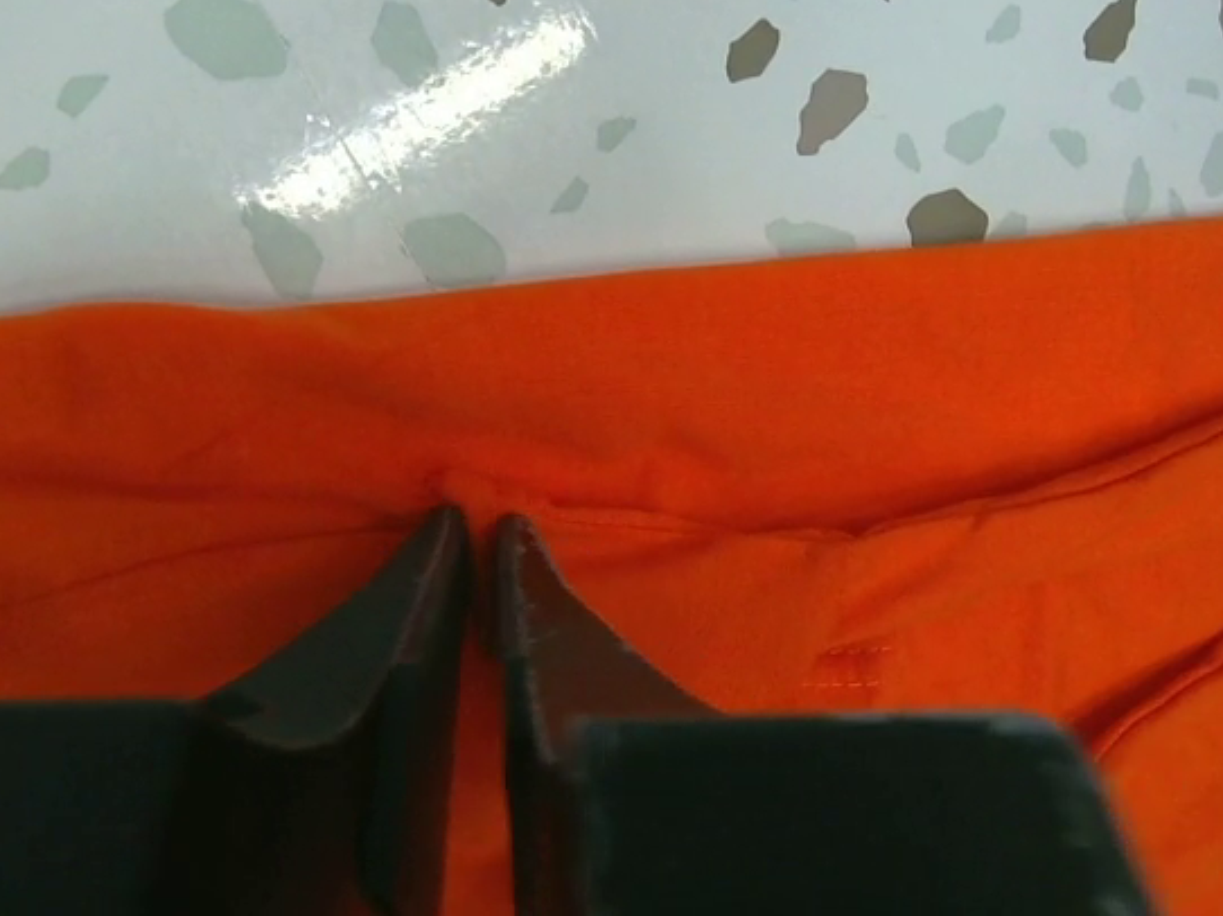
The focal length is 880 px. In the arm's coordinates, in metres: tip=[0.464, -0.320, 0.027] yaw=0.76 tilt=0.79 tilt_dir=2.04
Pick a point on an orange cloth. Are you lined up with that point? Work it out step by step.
Orange cloth: at (917, 477)
Where the gripper would land if it went straight down: (469, 516)
Offset right in the image ≈ 0.098 m
Offset up in the image ≈ 0.001 m
Image right, in the arm's axes = (cos(yaw), sin(yaw)) = (cos(0.76), sin(0.76)) = (0.725, 0.689)
Image up, in the arm's axes = (-sin(yaw), cos(yaw)) = (-0.689, 0.725)
Move = offset right · image right + offset up · image up = 0.098 · (0.725, 0.689) + 0.001 · (-0.689, 0.725) = (0.070, 0.068) m
Goal = tip + move = (0.464, -0.320) + (0.070, 0.068) = (0.534, -0.252) m
Distance to move = √(0.070² + 0.068²) = 0.098 m
Lined up (within 0.02 m)? 0.098 ≥ 0.02, so no
